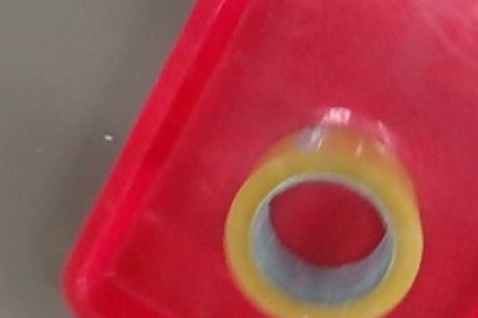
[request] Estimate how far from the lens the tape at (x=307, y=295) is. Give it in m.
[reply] ~0.463 m
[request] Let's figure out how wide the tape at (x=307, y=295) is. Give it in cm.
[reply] ~11.4 cm
